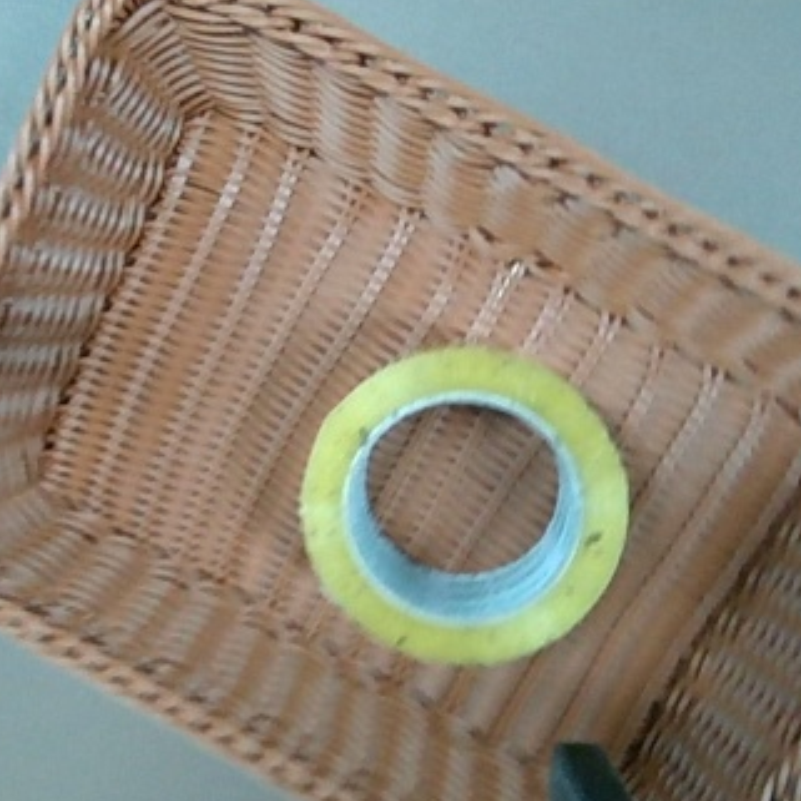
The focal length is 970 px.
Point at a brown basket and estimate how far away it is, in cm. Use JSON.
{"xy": [250, 205], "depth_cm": 37.8}
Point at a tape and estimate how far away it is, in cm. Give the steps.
Location: (432, 615)
Opposite edges: (300, 505), (627, 505)
Size in pixels = 627 - 300 = 327 px
True size ≈ 11.2 cm
Distance from the camera = focal length * true size / size in pixels = 970 * 11.2 / 327 = 33.2 cm
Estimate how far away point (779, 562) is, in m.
0.365
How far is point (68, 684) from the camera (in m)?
0.424
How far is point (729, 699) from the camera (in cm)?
35.9
